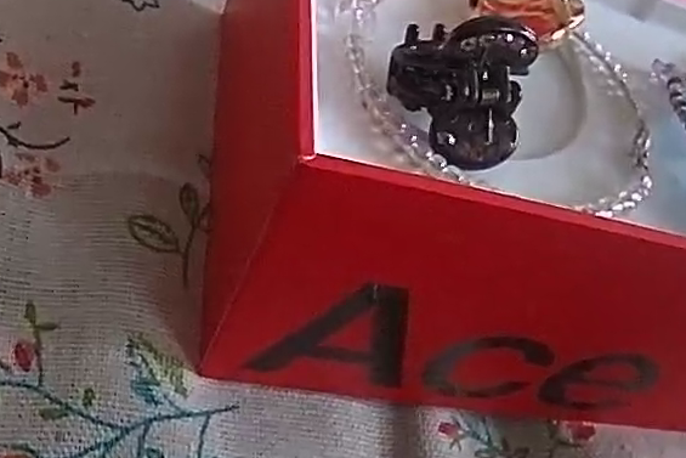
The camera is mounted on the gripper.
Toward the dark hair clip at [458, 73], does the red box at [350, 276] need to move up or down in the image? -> Up
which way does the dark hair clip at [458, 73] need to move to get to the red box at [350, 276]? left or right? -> Left
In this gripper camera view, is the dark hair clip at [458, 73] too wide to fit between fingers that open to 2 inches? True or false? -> False
